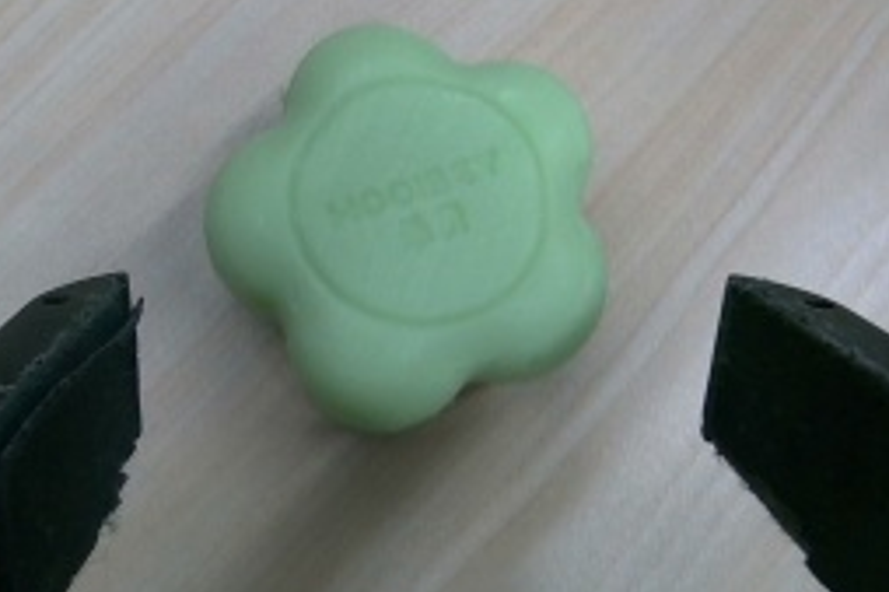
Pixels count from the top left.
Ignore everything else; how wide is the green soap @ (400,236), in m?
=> approx. 0.058 meters
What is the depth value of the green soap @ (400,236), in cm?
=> approx. 11.2 centimeters
